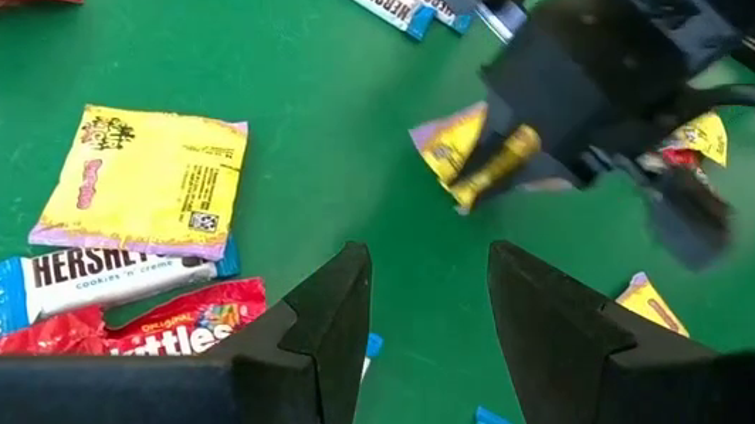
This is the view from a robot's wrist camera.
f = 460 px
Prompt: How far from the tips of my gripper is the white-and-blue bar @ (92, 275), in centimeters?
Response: 16.3 centimeters

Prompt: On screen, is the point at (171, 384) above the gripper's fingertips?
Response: no

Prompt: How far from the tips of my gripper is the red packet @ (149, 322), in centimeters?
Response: 14.6 centimeters

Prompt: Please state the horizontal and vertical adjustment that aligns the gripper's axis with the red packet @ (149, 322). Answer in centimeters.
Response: 11.3 centimeters left and 6.6 centimeters down

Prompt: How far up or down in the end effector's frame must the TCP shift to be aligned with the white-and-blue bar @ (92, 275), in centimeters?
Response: 4.7 centimeters down

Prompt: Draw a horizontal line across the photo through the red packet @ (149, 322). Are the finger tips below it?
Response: no

